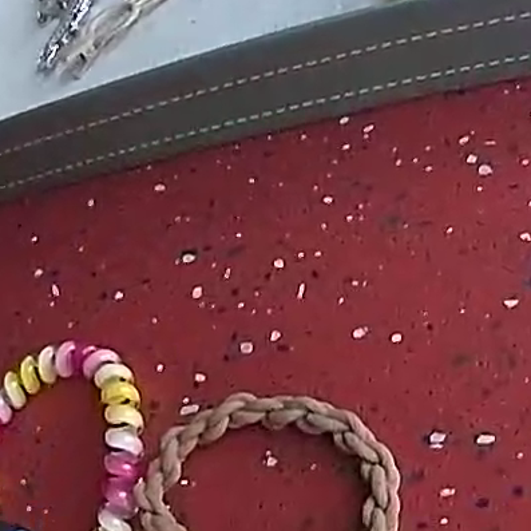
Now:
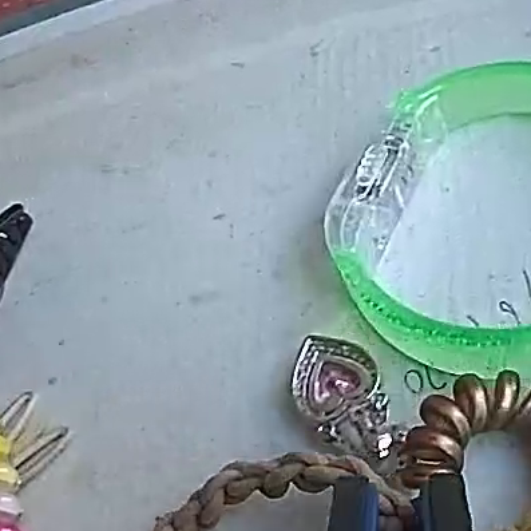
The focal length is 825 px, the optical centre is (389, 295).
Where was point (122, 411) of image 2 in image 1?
out of view
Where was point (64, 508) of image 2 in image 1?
[177, 18]
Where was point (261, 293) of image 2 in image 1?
out of view
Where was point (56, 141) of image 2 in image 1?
out of view
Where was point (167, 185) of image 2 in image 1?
out of view
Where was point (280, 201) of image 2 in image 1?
out of view
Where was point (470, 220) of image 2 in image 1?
out of view
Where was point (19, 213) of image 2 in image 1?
out of view
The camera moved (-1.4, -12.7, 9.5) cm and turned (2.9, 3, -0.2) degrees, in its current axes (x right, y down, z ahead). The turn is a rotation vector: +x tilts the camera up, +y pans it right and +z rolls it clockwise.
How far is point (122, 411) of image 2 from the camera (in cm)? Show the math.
Same point in image 1: out of view, so can't triangulate
Depth ≈ 17.5 cm
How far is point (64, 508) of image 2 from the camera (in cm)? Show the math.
Same point in image 1: (177, 18)
Lens distortion: too large to triangulate
Depth ≈ 16.6 cm
